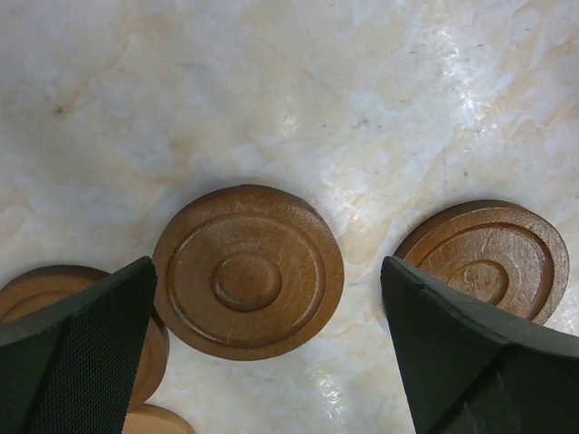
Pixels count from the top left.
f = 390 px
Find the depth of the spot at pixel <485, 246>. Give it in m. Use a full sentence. Relative to the camera, the spot at pixel <485, 246> sits at a depth of 0.230 m.
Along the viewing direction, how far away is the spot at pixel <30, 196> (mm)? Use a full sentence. Relative to the camera, the spot at pixel <30, 196> sits at a depth of 196 mm.
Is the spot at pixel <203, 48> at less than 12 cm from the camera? nope
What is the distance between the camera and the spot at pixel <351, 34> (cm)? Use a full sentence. The range from the camera to the spot at pixel <351, 34> is 18.5 cm.
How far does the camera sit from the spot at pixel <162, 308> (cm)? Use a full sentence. The spot at pixel <162, 308> appears at a camera distance of 22.0 cm.
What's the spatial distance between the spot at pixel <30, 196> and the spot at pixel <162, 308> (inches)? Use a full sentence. The straight-line distance between the spot at pixel <30, 196> and the spot at pixel <162, 308> is 3.6 in.
